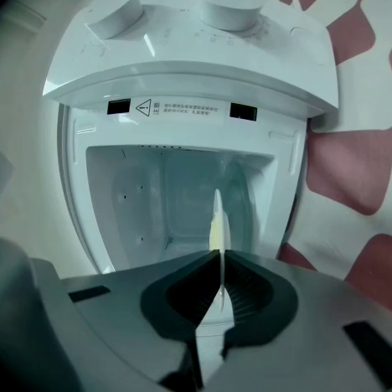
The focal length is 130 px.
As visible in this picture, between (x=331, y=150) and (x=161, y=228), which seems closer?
(x=331, y=150)

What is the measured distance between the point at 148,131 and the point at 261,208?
0.131 meters

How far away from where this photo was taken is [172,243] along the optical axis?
15.66 inches

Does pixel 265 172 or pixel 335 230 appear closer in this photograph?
pixel 335 230

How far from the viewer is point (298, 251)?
10.9 cm

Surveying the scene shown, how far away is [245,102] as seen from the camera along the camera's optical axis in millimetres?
79

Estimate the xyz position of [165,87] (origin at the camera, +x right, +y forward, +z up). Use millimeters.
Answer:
(-26, 76, 78)

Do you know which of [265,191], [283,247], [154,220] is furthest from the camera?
[154,220]

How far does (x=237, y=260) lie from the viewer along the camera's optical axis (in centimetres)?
8.3

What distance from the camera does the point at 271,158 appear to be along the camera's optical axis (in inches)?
3.93

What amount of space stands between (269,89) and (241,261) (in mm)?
121

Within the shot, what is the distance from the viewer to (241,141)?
0.091 m

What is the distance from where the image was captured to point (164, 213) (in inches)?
15.21

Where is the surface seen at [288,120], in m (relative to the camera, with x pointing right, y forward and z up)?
(0.078, 0.080, 0.066)

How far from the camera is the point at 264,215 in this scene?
0.391 ft

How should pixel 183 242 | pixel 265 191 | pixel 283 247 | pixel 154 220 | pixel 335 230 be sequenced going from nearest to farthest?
pixel 335 230 → pixel 265 191 → pixel 283 247 → pixel 154 220 → pixel 183 242

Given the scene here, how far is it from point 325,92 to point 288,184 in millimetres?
86

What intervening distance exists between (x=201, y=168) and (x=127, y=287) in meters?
0.327

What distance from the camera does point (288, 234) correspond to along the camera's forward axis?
13.1 centimetres

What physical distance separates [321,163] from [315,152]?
0.048ft

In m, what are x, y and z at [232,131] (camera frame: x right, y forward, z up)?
(0.027, 0.089, 0.050)

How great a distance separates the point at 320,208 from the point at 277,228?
0.162 feet

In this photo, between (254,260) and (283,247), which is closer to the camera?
(254,260)
